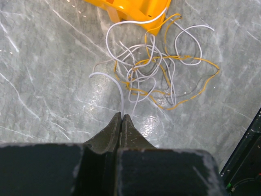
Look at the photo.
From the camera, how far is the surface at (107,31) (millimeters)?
222 millimeters.

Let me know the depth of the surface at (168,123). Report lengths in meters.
0.248 meters.

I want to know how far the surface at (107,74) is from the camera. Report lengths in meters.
0.234 meters.

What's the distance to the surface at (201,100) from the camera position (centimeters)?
24.1 centimeters.

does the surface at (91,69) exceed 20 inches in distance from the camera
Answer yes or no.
No.

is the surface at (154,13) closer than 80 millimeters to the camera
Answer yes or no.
No.

